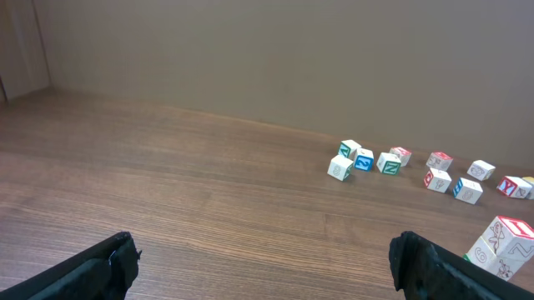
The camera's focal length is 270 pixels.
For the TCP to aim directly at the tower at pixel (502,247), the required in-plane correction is 0.24 m to the right and 0.13 m down.
